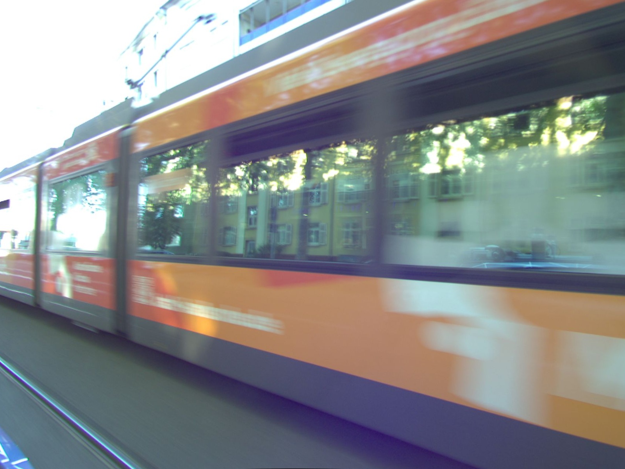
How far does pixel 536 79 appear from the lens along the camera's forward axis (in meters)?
2.01

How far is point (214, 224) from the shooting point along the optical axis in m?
3.60

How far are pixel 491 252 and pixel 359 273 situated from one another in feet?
11.8

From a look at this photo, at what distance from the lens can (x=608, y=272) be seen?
5.80ft

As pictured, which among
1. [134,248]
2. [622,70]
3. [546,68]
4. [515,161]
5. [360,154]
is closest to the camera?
[622,70]

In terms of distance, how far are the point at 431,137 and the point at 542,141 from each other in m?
0.57

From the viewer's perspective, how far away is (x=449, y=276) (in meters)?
4.78

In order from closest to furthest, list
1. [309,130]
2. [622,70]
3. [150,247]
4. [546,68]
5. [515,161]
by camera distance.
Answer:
[622,70]
[546,68]
[515,161]
[309,130]
[150,247]

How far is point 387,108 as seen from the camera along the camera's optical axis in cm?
249

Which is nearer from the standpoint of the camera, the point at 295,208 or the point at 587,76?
the point at 587,76

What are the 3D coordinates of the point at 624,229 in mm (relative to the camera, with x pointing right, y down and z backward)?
(1377, -21, -1787)

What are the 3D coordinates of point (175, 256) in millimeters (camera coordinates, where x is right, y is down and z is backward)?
(-1431, 227, -4003)

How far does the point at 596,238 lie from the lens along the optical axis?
6.15ft

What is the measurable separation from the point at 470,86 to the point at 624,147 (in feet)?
2.65

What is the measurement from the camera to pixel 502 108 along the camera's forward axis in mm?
2046

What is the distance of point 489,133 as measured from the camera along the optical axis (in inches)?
88.2

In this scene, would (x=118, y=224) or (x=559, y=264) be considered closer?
(x=559, y=264)

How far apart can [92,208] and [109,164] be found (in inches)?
30.4

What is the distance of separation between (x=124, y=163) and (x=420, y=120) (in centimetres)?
393

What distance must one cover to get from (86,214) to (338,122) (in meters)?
4.60

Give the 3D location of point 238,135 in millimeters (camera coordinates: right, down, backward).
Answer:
(-647, -836, -3377)

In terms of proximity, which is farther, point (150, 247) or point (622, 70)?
point (150, 247)

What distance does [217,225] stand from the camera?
3589mm
